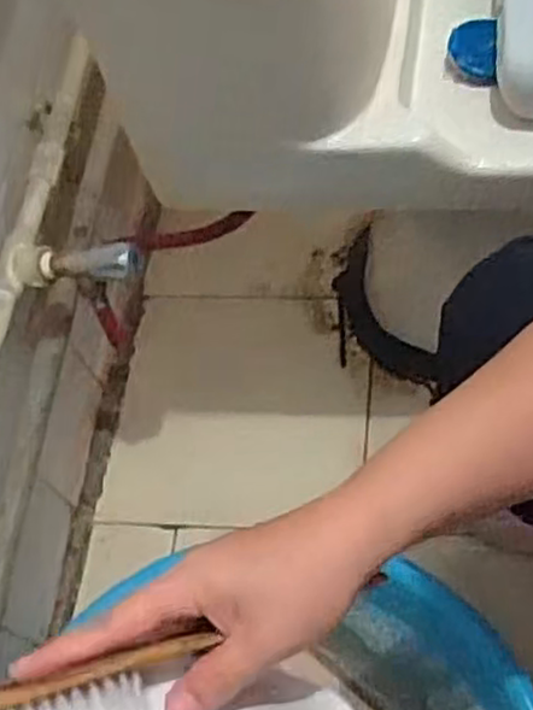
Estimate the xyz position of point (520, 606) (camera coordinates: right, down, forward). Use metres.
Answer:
(0.248, 0.247, 0.808)

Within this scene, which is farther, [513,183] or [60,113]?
[60,113]

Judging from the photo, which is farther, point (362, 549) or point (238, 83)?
point (238, 83)

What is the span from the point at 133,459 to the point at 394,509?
0.659m

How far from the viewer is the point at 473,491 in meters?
0.370

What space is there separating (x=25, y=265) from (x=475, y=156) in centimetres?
39.5

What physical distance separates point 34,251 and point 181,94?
0.752 feet

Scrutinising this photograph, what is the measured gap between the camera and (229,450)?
985 mm

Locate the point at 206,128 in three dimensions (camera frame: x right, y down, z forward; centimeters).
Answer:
(-4.3, -17.0, 65.6)

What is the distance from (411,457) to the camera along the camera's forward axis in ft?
1.240

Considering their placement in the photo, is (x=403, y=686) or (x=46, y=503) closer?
(x=403, y=686)

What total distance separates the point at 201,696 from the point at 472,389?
18.0cm

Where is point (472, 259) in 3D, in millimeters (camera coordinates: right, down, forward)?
(169, -79, 692)

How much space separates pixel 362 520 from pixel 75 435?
661 mm

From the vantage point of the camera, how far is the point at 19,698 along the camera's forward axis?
33.6cm

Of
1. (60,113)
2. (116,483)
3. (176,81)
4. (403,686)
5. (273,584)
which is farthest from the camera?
(116,483)

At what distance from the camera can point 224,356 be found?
1127 millimetres

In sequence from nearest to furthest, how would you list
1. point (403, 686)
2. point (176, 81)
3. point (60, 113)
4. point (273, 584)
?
point (273, 584)
point (176, 81)
point (403, 686)
point (60, 113)

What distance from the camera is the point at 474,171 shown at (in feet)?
2.021

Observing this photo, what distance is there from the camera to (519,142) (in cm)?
61.2

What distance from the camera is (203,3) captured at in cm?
53.8

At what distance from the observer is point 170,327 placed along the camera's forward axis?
3.716ft

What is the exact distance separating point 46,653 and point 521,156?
0.460 m
